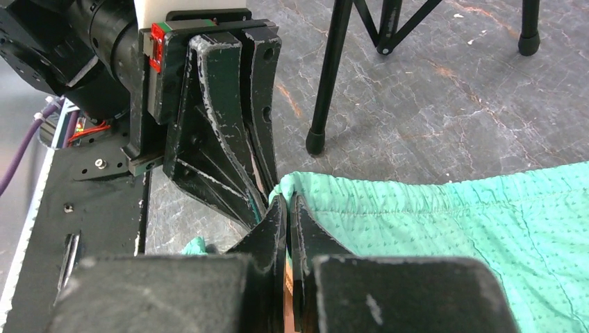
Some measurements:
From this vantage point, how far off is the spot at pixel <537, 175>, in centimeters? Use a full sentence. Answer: From the lens, the spot at pixel <537, 175> is about 24.6 cm away.
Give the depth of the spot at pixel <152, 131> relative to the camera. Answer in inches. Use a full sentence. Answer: The depth of the spot at pixel <152, 131> is 6.7 in.
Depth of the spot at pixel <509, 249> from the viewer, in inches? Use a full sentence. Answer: Looking through the camera, the spot at pixel <509, 249> is about 8.8 in away.
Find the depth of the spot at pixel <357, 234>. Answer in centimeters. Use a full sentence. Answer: In camera coordinates, the spot at pixel <357, 234> has a depth of 17.2 cm.
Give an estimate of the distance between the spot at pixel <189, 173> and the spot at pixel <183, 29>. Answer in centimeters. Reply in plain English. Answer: Straight-line distance, the spot at pixel <189, 173> to the spot at pixel <183, 29>: 9.0 cm.
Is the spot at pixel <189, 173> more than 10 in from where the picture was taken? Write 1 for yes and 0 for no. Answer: 0
